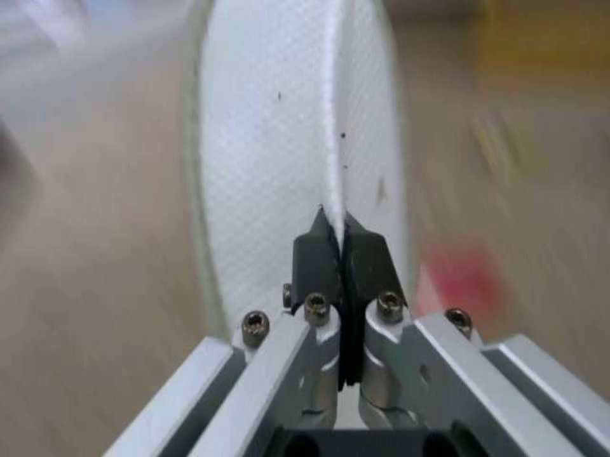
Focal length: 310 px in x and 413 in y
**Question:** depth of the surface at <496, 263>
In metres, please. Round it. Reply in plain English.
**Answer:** Looking through the camera, the surface at <496, 263> is about 0.38 m away.

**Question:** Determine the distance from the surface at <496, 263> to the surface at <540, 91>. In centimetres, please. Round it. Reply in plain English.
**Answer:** The 3D distance between the surface at <496, 263> and the surface at <540, 91> comes to 43 cm.

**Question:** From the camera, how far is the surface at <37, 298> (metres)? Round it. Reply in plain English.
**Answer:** The estimated depth of the surface at <37, 298> from the camera is 0.49 m.

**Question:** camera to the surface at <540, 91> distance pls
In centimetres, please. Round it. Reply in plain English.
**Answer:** Seen from the camera, the surface at <540, 91> lies at a depth of 63 cm.

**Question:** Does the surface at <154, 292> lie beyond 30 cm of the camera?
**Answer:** yes

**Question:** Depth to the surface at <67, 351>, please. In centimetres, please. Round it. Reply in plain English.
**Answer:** The camera sees the surface at <67, 351> at a depth of 41 cm.

